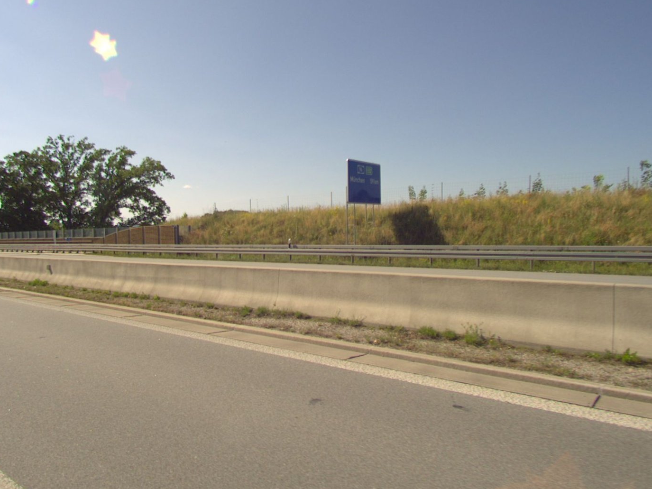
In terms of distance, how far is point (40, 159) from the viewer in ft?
227

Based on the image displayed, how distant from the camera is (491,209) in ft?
83.9

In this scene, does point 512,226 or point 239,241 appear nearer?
point 512,226

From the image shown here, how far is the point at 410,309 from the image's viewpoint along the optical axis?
23.1 ft

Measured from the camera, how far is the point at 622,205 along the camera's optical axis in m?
22.4

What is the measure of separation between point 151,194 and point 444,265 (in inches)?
2233

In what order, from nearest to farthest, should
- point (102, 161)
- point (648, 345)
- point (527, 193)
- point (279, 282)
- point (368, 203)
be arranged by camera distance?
1. point (648, 345)
2. point (279, 282)
3. point (527, 193)
4. point (368, 203)
5. point (102, 161)

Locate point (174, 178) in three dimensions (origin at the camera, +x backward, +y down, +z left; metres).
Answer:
(-67.03, -9.36, 22.26)

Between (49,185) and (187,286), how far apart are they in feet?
252

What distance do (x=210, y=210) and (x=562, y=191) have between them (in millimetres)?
25698

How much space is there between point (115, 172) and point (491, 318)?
7150 cm

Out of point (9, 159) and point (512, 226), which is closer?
point (512, 226)

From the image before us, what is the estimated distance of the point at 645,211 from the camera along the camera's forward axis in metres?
21.6

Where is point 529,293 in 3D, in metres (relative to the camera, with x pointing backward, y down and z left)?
(-6.21, 0.59, -2.48)

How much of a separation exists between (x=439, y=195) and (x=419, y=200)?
4.10ft

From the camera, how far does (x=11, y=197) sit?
222 feet

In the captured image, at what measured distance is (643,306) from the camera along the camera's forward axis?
561 centimetres

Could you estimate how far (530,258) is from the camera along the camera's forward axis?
19.1m

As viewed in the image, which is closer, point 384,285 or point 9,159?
point 384,285

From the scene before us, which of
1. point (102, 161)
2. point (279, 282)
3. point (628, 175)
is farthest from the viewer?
point (102, 161)

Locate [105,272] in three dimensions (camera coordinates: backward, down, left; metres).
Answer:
(-11.90, 0.71, 5.81)

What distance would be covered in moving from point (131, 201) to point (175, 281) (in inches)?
2681

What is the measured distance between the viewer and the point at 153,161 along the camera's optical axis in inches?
2672
